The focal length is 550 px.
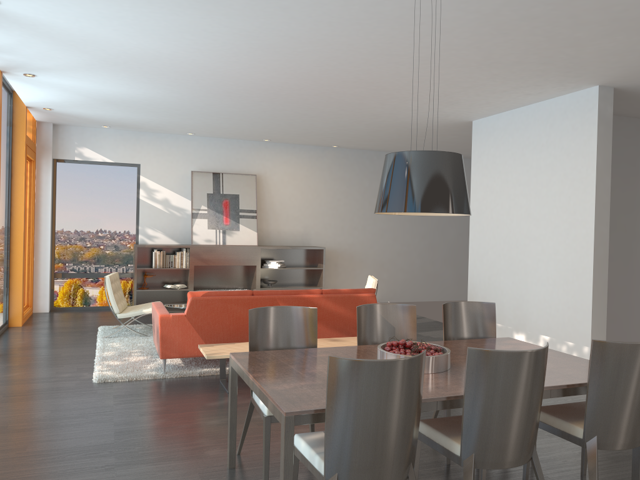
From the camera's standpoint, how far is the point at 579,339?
6230 millimetres

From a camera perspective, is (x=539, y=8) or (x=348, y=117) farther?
(x=348, y=117)

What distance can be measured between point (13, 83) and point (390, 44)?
15.1ft

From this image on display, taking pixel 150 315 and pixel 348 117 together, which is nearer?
pixel 348 117

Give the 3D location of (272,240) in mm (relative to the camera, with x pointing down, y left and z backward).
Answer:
(112, 924, -10710)

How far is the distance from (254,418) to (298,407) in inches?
81.8

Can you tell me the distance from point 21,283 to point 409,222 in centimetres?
732

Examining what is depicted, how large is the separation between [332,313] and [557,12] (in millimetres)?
3507

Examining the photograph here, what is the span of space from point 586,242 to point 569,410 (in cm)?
344

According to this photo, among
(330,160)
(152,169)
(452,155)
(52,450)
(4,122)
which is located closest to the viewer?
(452,155)

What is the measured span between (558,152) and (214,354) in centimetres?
459

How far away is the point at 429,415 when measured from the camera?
4.51m

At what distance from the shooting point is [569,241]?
6.39 meters

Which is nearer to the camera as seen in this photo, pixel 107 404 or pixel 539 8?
pixel 539 8

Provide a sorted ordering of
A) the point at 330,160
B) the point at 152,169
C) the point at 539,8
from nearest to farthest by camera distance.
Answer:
the point at 539,8 < the point at 152,169 < the point at 330,160

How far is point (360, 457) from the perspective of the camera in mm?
2340

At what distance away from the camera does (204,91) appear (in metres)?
6.78

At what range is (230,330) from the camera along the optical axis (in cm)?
561

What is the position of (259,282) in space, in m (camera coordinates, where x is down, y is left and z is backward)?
(0.84, 1.09, -9.94)

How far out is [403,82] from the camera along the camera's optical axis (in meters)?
6.15

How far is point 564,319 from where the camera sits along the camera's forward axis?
6.43m

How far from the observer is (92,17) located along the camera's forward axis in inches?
175

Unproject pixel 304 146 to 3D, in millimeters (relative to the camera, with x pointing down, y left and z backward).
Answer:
(-1743, 314, -10904)
